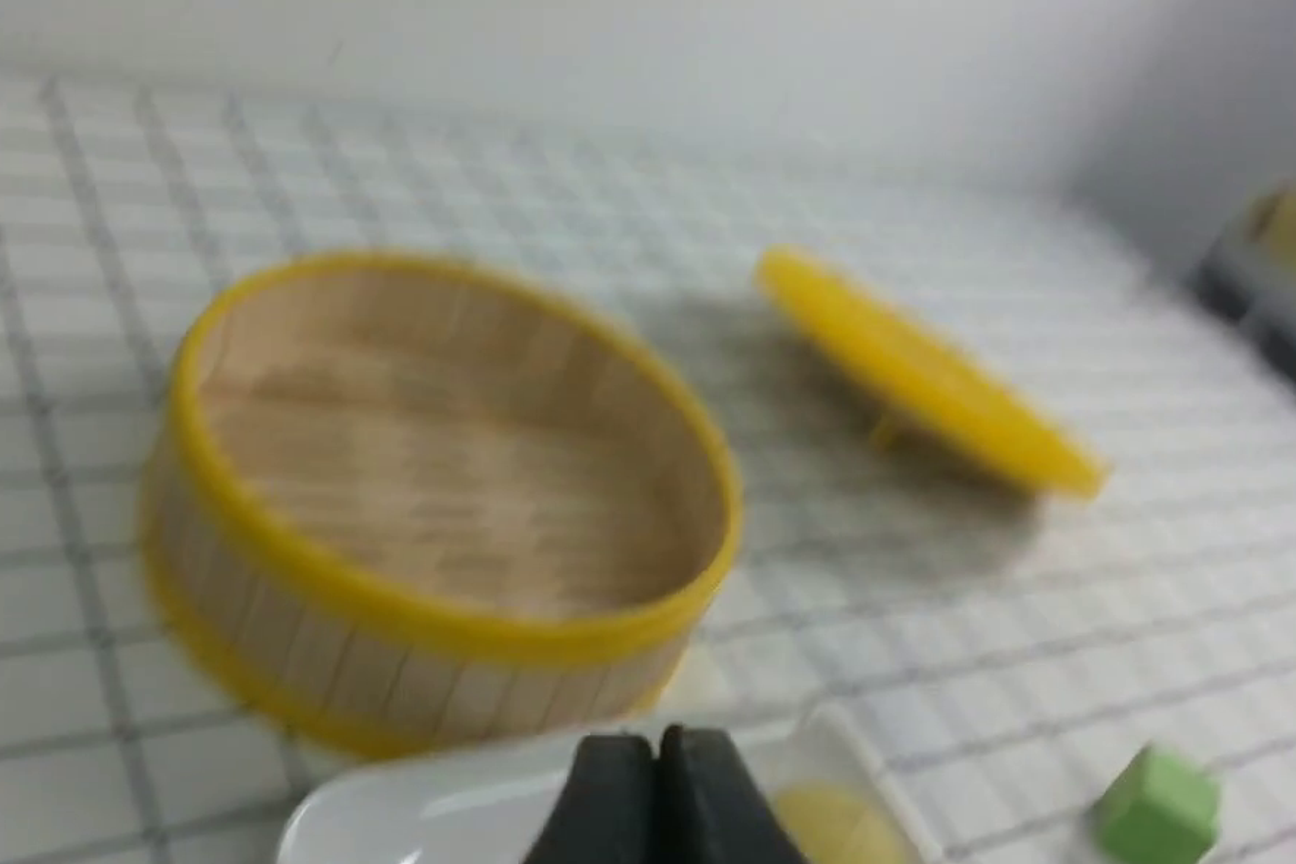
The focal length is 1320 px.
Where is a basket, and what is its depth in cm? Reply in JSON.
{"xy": [444, 485], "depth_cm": 52.9}
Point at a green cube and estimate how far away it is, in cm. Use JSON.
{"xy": [1159, 804], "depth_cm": 53.1}
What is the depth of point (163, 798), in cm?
40.8
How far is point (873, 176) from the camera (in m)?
1.14
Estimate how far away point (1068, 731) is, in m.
0.62
